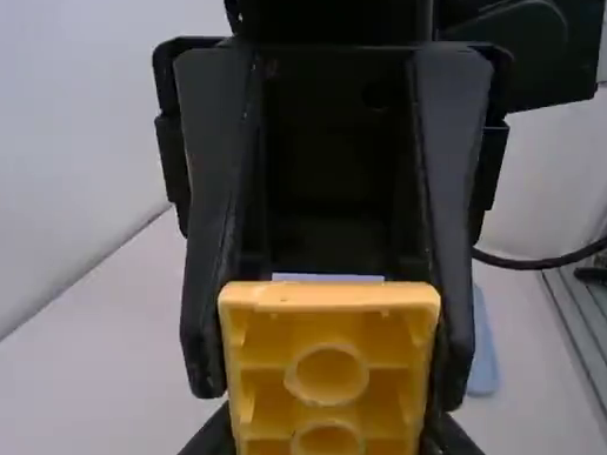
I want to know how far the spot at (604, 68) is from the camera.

Somewhere near 7.6 inches.

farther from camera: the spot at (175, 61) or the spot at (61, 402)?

The farther one is the spot at (61, 402).

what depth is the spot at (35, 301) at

Looks like 21.7 inches.

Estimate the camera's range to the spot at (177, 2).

Close to 26.6 inches.

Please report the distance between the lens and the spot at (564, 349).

Looks like 25.5 inches.

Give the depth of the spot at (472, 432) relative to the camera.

Estimated at 19.0 inches.

